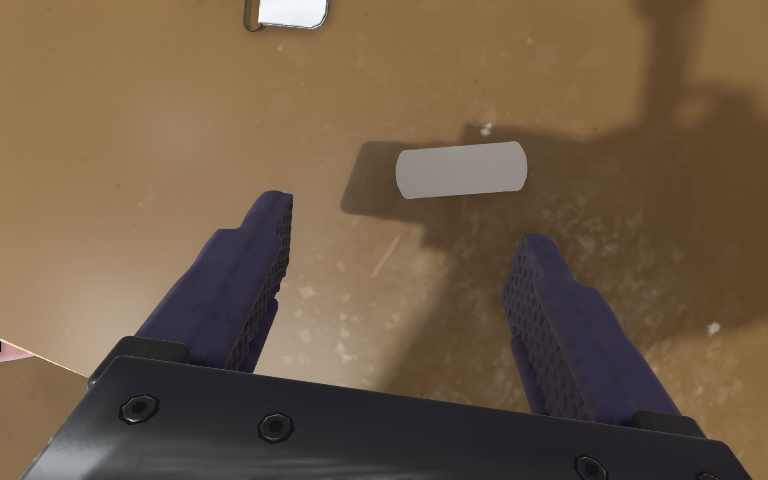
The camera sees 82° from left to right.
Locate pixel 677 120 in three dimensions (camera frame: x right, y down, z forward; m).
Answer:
(0.128, -0.052, 0.192)

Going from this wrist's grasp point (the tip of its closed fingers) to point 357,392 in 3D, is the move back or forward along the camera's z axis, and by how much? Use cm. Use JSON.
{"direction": "back", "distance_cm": 8.8}

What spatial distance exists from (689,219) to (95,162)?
269 millimetres

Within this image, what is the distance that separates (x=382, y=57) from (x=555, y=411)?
15.8cm

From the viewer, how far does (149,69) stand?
0.659ft

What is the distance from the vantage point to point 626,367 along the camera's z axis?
0.310 feet

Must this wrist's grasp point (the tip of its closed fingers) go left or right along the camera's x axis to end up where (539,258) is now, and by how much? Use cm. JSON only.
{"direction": "right", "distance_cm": 4.1}

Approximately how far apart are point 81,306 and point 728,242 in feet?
0.964

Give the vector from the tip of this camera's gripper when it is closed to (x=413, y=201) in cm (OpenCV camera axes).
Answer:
(0.7, -2.0, 4.5)

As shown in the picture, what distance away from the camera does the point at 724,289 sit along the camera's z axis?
0.194m

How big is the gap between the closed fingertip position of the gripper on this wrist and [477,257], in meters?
0.057

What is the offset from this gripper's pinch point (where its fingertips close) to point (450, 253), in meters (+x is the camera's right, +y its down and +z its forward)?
(0.023, 0.003, 0.045)

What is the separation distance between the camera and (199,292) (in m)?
0.093

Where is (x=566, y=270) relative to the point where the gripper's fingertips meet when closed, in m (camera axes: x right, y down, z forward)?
(0.047, 0.006, -0.024)

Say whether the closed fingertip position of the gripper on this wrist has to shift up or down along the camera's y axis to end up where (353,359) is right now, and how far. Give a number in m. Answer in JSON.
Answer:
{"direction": "down", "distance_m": 0.052}

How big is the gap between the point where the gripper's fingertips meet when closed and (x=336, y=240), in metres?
0.054

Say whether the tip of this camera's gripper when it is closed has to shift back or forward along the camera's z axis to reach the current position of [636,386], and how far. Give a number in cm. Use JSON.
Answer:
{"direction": "back", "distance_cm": 6.3}

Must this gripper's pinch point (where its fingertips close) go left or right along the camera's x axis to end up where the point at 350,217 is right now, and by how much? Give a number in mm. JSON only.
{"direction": "left", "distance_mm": 22}

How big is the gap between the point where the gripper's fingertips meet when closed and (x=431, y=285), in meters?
0.051

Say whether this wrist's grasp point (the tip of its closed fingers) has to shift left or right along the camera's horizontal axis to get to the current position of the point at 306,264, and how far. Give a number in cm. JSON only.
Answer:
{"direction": "left", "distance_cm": 4.2}
